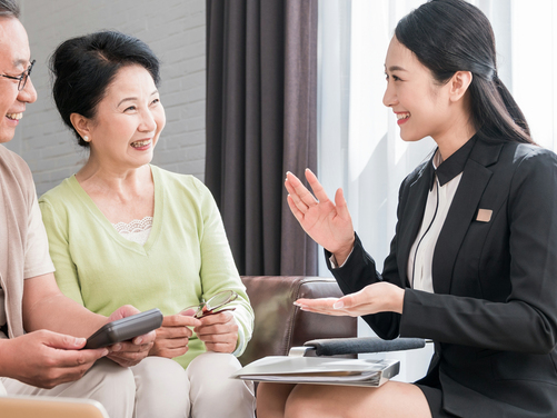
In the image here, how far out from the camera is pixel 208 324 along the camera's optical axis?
2.10 metres

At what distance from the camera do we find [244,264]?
4.00 metres

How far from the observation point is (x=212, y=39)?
4.21 m

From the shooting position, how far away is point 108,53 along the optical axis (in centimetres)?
240

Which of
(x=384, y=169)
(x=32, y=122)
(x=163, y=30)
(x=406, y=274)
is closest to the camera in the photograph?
(x=406, y=274)

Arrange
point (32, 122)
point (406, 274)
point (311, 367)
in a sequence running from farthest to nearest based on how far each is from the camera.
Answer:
point (32, 122) → point (406, 274) → point (311, 367)

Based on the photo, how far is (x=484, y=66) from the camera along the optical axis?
189 cm

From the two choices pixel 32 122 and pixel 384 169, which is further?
pixel 32 122

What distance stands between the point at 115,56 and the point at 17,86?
1.73ft

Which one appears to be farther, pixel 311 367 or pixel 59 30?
pixel 59 30

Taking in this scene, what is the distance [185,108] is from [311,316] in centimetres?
248

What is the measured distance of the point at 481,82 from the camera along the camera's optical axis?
189 cm

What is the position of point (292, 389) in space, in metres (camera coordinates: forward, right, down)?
(1.78, 0.03, 0.35)

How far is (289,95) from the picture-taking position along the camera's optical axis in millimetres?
3759

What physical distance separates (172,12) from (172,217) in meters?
2.62

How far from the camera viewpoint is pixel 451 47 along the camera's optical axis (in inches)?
73.1

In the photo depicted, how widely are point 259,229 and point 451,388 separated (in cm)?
228

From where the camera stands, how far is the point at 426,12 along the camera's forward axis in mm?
1899

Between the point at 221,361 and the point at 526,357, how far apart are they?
684 mm

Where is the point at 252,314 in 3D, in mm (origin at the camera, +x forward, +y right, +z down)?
(2334, -64, 264)

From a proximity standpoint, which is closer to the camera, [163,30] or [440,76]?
[440,76]

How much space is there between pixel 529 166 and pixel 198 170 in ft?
9.66

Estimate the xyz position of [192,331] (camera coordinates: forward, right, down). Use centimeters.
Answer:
(211, -20, 28)
